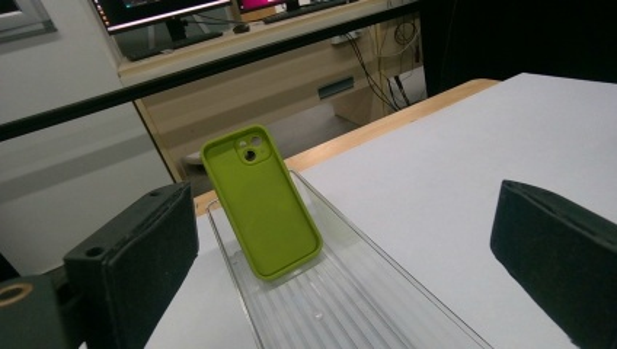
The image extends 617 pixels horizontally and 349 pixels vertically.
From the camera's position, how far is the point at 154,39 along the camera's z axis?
72.33 inches

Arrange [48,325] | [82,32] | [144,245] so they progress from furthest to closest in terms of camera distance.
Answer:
1. [82,32]
2. [144,245]
3. [48,325]

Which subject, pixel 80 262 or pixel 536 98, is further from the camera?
pixel 536 98

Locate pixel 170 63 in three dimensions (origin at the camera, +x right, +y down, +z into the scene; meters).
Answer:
(-0.534, -0.429, 1.210)

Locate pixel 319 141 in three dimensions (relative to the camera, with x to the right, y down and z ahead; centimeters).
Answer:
(6.3, -20.9, 202.5)

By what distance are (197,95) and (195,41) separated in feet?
1.012

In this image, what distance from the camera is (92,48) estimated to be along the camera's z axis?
3.642ft

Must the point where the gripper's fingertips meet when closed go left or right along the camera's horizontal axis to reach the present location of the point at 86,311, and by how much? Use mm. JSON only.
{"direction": "left", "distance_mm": 51}

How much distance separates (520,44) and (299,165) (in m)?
1.149

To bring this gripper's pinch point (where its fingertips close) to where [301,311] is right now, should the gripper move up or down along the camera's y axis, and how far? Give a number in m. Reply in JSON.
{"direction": "down", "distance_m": 0.112}

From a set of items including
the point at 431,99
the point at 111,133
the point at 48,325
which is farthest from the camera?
the point at 111,133

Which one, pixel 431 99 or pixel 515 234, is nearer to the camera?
pixel 515 234

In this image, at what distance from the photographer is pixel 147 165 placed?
1345 millimetres

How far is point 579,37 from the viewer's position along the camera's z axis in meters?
1.016

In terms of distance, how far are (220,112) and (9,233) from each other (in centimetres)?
93.4

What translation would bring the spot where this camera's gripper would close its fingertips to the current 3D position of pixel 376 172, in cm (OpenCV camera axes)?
(8.3, -1.0, 32.4)

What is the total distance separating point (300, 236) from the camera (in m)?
0.323

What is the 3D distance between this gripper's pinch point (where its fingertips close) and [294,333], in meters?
0.191

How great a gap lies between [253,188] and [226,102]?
1.189 metres

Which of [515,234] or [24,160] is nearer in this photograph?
[515,234]

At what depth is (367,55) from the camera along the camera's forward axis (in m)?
1.617

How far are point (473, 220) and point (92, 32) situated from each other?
132.3 centimetres

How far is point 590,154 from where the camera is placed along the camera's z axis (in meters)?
0.372

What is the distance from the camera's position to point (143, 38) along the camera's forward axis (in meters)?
1.811

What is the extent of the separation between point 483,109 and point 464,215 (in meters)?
0.281

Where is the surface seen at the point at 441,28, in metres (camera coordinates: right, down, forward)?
(0.577, -0.639, 1.371)

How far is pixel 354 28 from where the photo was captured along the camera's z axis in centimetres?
118.9
